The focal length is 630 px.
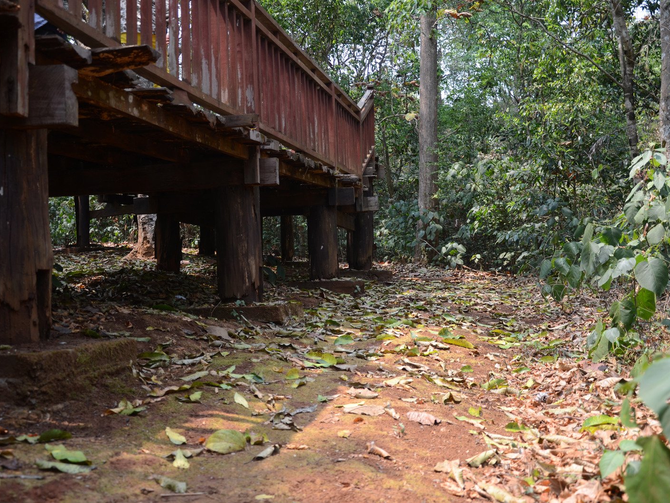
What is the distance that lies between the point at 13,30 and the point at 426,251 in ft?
36.5

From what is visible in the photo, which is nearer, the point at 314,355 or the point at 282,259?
the point at 314,355

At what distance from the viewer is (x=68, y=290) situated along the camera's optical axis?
20.5ft

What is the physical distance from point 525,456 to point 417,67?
1462cm

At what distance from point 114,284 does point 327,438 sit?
15.4 ft

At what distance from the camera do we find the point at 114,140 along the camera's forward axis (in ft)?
15.3

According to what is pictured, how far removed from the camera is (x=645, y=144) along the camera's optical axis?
9.34 metres

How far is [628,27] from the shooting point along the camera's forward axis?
10.8 m

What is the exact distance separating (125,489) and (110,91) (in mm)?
2263

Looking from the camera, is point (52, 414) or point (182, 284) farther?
point (182, 284)

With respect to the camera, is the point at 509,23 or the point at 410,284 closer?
the point at 410,284

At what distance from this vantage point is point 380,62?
17.8 meters

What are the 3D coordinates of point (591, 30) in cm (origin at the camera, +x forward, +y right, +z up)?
(1049, 424, 364)

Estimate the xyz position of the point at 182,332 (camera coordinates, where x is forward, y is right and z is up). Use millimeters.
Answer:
(4529, -1096, -583)

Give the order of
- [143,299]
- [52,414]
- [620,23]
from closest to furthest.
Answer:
1. [52,414]
2. [143,299]
3. [620,23]

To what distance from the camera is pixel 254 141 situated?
5.30 metres

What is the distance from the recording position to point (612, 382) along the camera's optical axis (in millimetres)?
3896

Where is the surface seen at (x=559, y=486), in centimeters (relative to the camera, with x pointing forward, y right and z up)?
(263, 93, -97)

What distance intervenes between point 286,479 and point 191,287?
5033mm

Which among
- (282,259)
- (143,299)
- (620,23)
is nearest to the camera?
(143,299)

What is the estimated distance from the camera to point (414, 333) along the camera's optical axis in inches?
226

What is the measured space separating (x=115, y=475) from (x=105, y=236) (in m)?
14.4

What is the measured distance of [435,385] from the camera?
425cm
